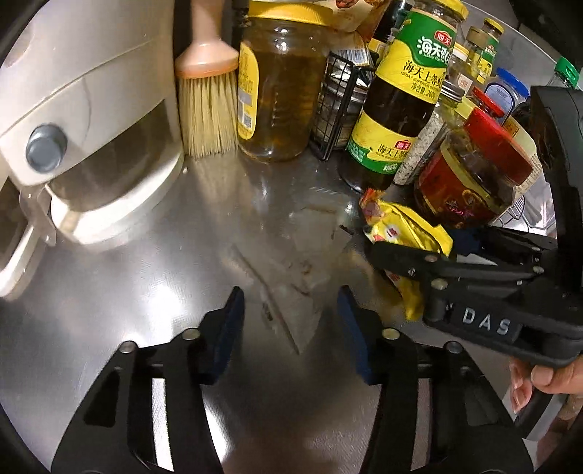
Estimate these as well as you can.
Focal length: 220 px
Q1. Which of the two, the surface at (152, 164) or the surface at (287, 138), is further from the camera? Use a full sentence.
A1. Ranking the surface at (152, 164) and the surface at (287, 138) by depth, the farther comes out as the surface at (287, 138).

Q2. depth from camera for the surface at (220, 47)
Use a full sentence.
A2. In camera coordinates, the surface at (220, 47) has a depth of 12 centimeters.

Q3. Length of the straight line joining the surface at (207, 190) and the surface at (250, 412)? Use a full sentence.
A3. The surface at (250, 412) lies at a distance from the surface at (207, 190) of about 16 centimeters.

Q4. Camera-to-surface at (250, 412) range? Use a full sentence.
A4. The distance from the camera to the surface at (250, 412) is 9 centimeters.

Q5. Tell me the distance from the viewpoint to the surface at (238, 74). Use a full sentence.
A5. The estimated depth of the surface at (238, 74) from the camera is 14 centimeters.

Q6. Can you tell how far the surface at (207, 221) is from the camera? Use a full sentence.
A6. The camera depth at the surface at (207, 221) is 15 centimeters.

